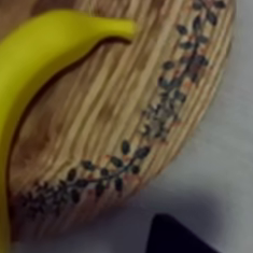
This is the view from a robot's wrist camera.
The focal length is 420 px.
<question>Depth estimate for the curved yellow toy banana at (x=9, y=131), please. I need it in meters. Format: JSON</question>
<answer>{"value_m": 0.22}</answer>
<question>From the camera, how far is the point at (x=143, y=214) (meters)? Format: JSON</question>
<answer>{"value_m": 0.26}</answer>
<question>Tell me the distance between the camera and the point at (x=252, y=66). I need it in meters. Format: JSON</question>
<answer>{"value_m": 0.26}</answer>
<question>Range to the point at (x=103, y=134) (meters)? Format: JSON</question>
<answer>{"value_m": 0.25}</answer>
